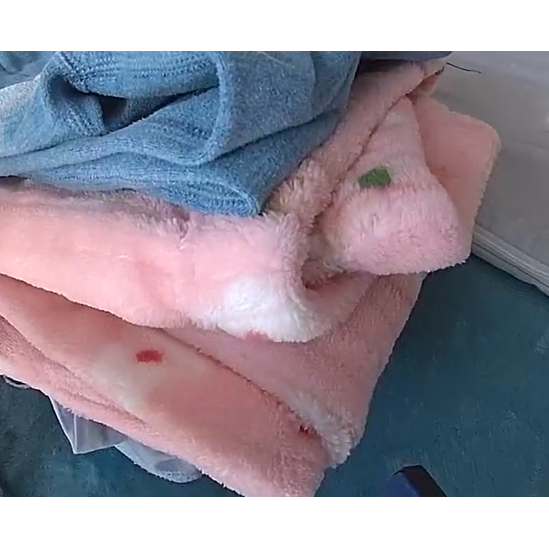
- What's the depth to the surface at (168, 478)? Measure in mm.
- 196 mm.
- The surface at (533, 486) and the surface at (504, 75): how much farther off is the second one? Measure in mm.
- 190 mm.
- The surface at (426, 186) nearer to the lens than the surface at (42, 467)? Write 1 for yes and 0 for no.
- 1
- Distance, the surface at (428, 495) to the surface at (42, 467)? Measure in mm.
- 189 mm.
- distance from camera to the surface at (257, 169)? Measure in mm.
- 109 mm.
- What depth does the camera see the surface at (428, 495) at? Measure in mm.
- 93 mm.
